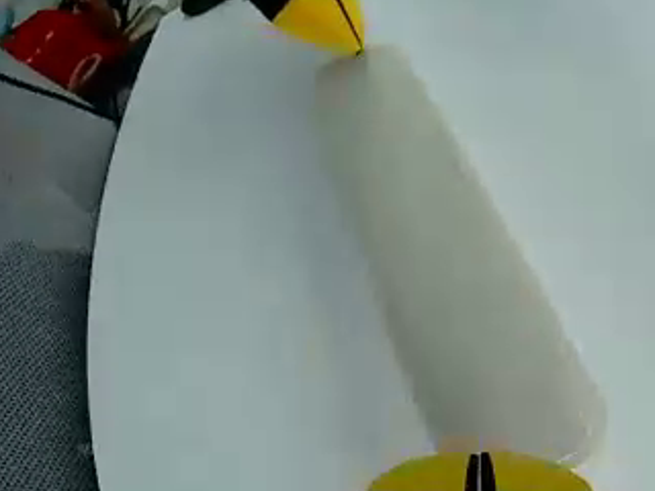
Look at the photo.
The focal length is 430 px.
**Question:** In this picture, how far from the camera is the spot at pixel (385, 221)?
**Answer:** I'd estimate 20.9 centimeters.

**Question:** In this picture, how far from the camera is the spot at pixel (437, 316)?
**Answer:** I'd estimate 17.7 centimeters.

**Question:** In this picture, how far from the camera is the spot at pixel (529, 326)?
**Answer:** I'd estimate 15.9 centimeters.

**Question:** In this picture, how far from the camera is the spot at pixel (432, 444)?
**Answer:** I'd estimate 15.3 centimeters.

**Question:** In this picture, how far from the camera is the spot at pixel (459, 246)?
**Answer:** I'd estimate 18.9 centimeters.

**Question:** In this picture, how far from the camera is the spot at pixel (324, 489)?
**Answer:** I'd estimate 16.0 centimeters.

